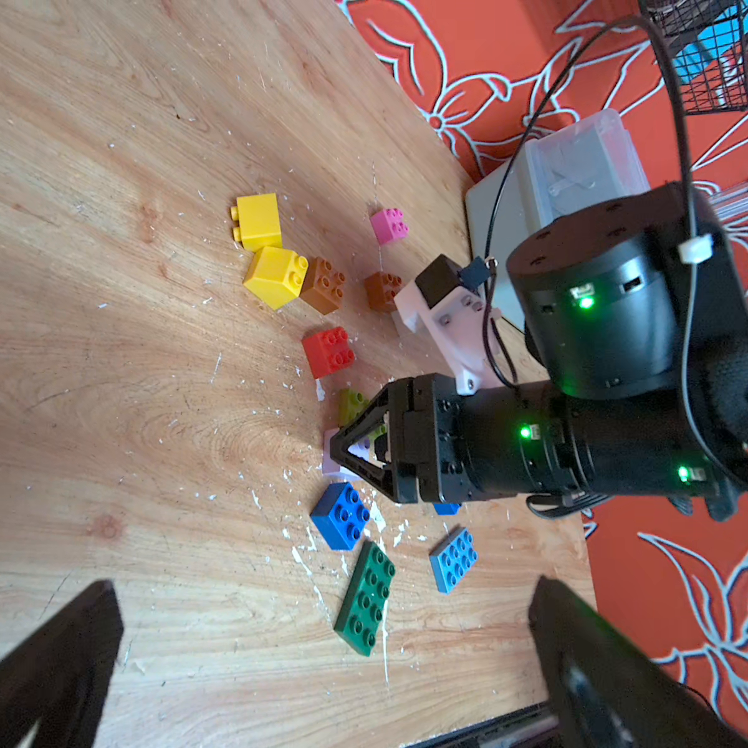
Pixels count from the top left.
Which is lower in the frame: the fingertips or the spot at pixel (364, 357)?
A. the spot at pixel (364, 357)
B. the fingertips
B

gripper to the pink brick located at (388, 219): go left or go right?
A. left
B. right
B

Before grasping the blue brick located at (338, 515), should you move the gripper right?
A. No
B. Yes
B

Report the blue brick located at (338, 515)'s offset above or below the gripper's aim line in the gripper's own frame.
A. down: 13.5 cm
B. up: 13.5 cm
A

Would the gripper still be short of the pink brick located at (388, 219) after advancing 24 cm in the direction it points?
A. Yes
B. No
A

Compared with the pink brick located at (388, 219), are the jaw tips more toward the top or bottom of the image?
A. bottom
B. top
A

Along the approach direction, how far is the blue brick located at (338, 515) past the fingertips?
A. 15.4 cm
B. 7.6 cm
A

